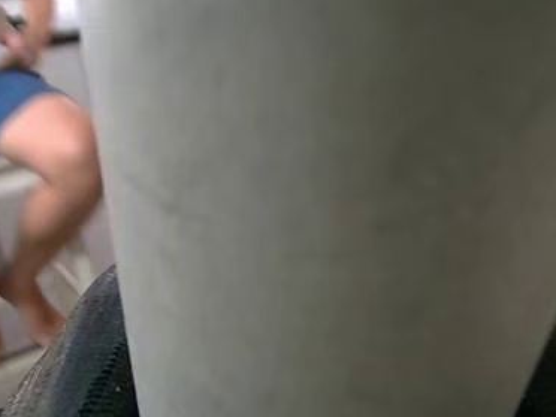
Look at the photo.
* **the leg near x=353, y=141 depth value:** 5.0 centimeters
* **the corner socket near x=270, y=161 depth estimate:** Not in the image
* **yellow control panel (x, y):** Can't see any yellow control panel
